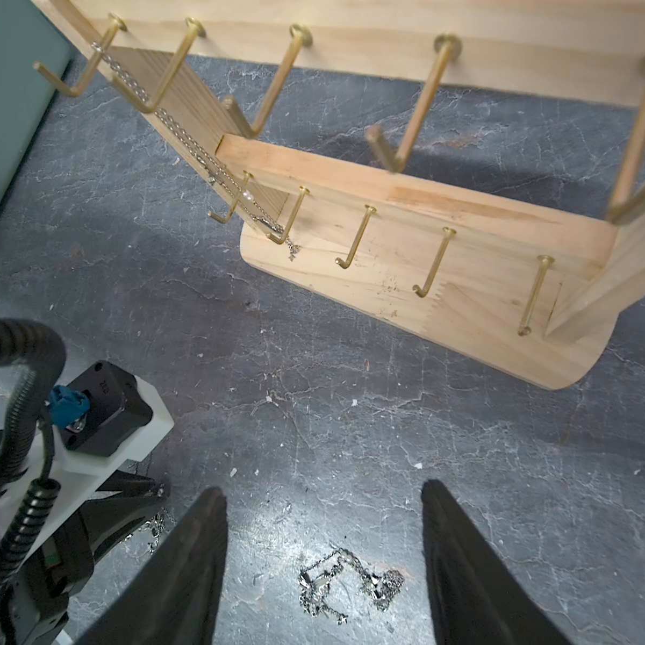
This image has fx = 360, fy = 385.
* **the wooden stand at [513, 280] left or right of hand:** right
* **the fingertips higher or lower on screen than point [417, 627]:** higher
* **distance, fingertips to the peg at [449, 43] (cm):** 11.4
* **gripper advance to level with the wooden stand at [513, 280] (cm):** 14.8
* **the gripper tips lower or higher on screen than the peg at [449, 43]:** lower
